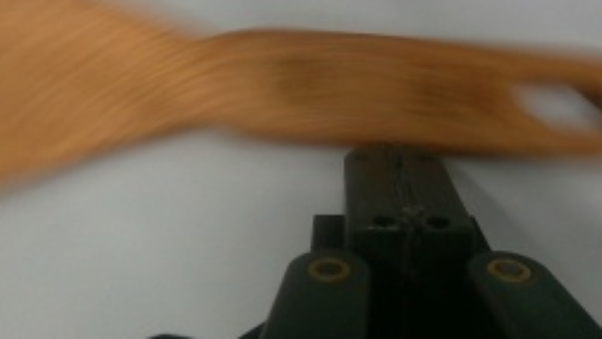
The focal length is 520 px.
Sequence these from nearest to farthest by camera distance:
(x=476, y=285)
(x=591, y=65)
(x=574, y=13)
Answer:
(x=476, y=285)
(x=591, y=65)
(x=574, y=13)

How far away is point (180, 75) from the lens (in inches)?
3.81

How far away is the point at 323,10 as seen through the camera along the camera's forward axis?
12.0 centimetres

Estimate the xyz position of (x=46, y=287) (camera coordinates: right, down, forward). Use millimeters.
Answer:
(-54, 25, 114)

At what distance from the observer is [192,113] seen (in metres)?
0.10

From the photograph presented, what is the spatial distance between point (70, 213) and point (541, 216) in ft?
0.32

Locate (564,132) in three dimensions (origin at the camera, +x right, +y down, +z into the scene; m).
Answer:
(0.049, -0.007, 0.094)

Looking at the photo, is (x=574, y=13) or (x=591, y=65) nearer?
(x=591, y=65)

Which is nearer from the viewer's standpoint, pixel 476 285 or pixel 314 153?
pixel 476 285

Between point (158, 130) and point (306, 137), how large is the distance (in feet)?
0.09

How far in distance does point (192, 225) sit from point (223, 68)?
3.8 centimetres

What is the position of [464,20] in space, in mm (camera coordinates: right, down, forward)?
(38, -35, 119)

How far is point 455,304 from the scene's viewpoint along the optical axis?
7.9 cm

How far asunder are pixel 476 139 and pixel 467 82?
0.01m

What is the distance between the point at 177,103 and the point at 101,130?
1.5 cm

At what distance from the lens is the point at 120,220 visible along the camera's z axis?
0.12 meters

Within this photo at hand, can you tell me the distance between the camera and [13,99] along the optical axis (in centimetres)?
9.9

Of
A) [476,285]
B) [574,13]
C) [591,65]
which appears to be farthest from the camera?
[574,13]

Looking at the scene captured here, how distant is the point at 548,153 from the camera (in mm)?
93

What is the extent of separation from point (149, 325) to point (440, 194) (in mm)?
68

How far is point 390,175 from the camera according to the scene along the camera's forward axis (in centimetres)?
9.1

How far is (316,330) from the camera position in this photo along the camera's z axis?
2.40 inches
